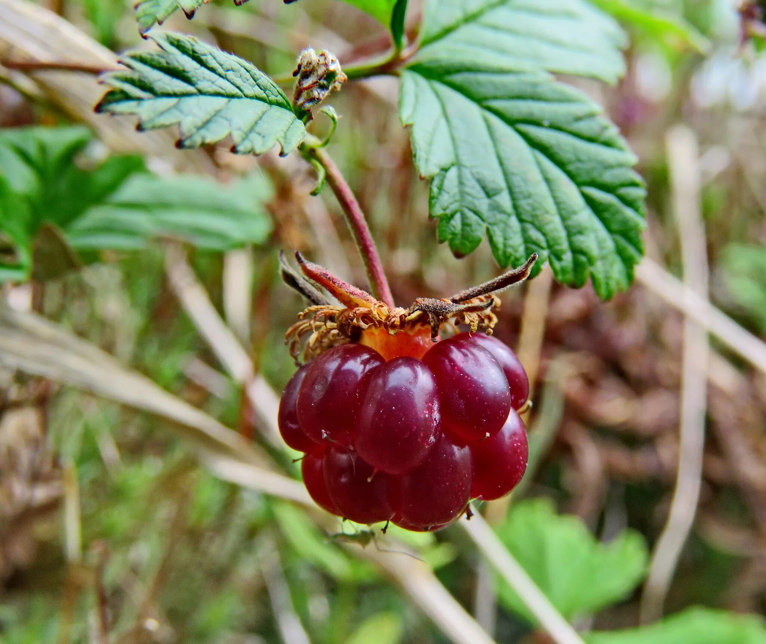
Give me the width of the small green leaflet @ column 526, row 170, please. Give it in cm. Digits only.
1.1
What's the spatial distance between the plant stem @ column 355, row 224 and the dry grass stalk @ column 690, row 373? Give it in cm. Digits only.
6.7
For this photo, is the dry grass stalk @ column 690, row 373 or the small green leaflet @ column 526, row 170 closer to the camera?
small green leaflet
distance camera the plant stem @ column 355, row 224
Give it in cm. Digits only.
4.1
